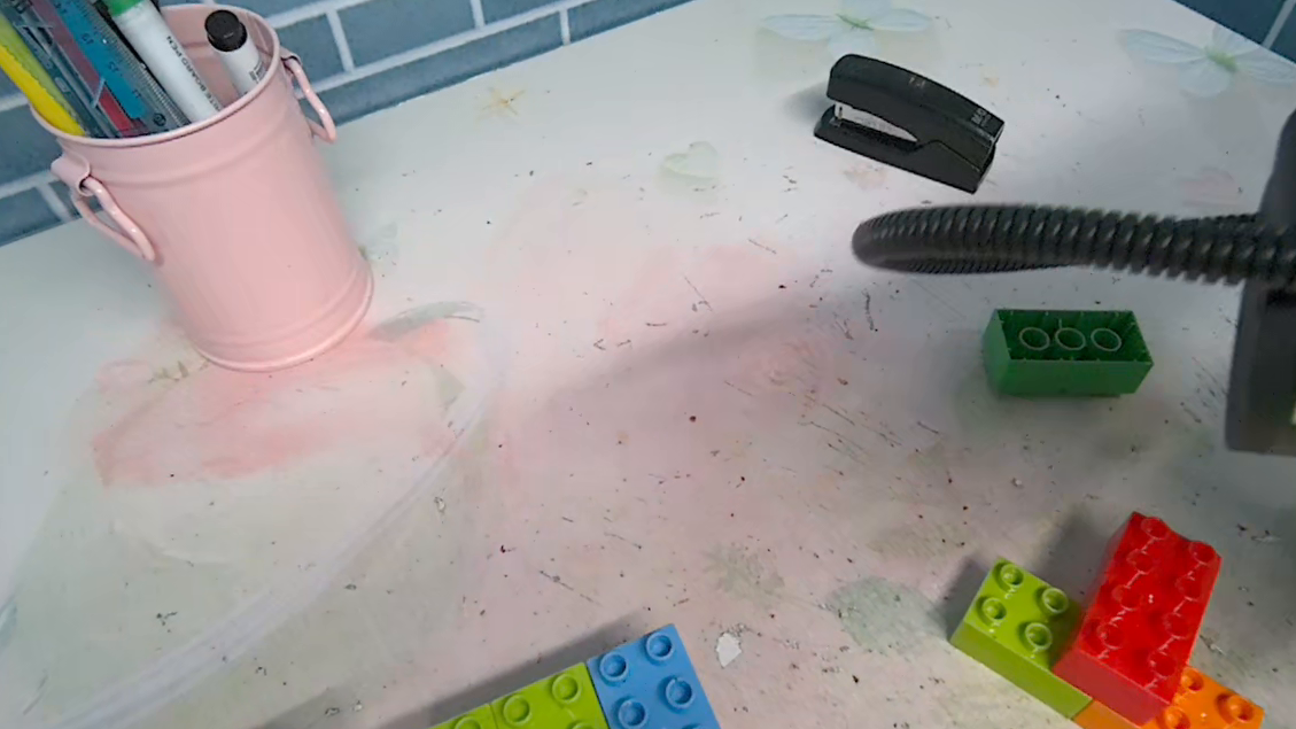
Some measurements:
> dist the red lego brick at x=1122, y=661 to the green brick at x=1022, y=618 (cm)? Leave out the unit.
3.6
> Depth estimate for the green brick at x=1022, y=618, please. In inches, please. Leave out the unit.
11.0
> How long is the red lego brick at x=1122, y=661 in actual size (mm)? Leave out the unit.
66
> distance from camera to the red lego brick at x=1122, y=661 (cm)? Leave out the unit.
25.1
